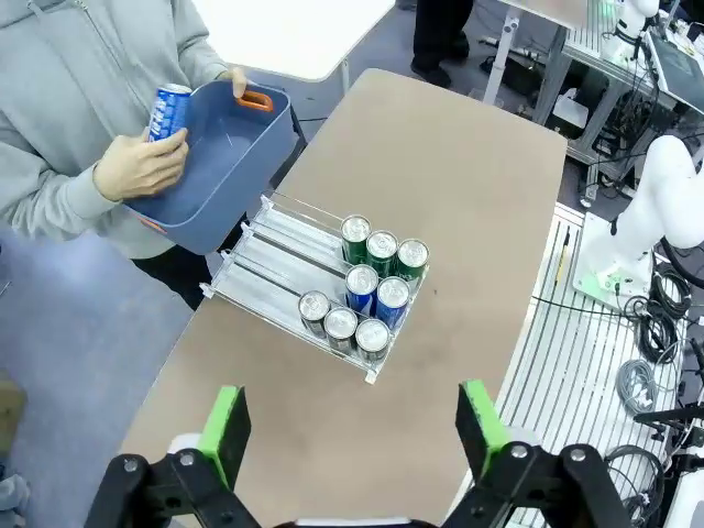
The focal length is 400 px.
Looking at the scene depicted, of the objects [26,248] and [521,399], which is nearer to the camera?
[521,399]

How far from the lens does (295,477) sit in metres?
0.620

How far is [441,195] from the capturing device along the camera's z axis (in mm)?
847

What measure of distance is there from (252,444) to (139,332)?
1301 millimetres

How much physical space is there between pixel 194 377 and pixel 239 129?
1.553 ft

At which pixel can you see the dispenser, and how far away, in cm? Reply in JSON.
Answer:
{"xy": [276, 251], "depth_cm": 79.3}

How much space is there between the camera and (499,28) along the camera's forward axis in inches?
103.32

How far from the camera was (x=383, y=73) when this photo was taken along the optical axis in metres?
1.031

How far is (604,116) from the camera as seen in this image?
156.1 centimetres

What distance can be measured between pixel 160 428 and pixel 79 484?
1.325m

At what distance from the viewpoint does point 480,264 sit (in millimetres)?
778

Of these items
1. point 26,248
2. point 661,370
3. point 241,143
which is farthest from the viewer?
point 26,248

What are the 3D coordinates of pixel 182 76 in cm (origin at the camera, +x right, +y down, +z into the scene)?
(-32.3, -35.9, 64.0)

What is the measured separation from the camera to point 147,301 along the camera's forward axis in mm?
1715

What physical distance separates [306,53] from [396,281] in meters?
0.855

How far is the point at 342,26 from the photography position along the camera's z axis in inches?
45.38

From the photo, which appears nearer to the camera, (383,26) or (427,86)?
(427,86)

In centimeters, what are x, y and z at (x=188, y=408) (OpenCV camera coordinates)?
(-31.0, 26.8, 67.0)
